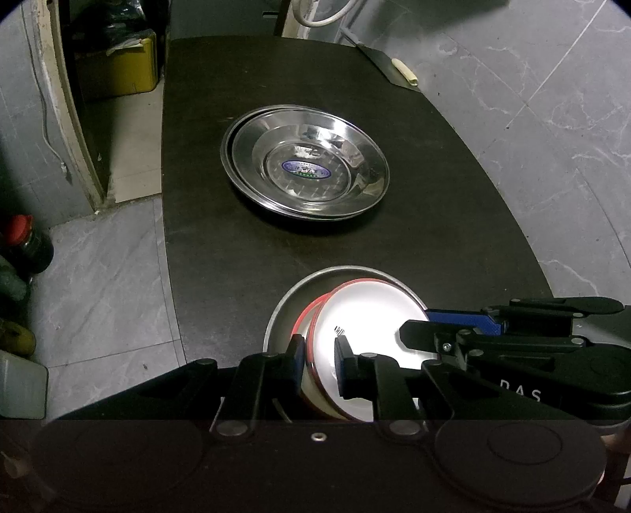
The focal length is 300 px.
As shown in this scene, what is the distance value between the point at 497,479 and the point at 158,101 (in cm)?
186.4

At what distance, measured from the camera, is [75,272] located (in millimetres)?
836

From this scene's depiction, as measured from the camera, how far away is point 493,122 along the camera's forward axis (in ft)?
1.278

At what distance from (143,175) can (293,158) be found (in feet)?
3.706

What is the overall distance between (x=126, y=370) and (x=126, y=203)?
0.675 metres

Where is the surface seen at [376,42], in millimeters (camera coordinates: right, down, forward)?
(143, -586, 567)

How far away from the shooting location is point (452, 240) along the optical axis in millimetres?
328

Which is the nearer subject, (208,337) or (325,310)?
(325,310)

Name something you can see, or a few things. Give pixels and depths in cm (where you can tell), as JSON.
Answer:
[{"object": "red-rimmed white bowl", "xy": [371, 320], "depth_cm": 18.7}, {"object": "cleaver", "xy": [389, 71], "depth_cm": 50.0}, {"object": "blue oval sticker", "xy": [306, 171], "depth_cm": 29.4}, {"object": "steel bowl", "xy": [292, 304]}]

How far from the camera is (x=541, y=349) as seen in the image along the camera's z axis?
10.2 cm

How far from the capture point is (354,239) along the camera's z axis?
0.284m

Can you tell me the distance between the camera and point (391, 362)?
10.0 centimetres

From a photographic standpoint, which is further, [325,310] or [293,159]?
[293,159]

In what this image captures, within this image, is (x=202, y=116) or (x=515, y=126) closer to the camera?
(x=202, y=116)

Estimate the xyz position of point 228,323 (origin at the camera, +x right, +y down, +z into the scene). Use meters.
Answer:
(-0.070, 0.039, 0.218)

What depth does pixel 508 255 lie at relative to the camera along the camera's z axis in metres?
0.353

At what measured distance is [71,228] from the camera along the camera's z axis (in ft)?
2.928

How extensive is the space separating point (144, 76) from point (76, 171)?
88.9 centimetres
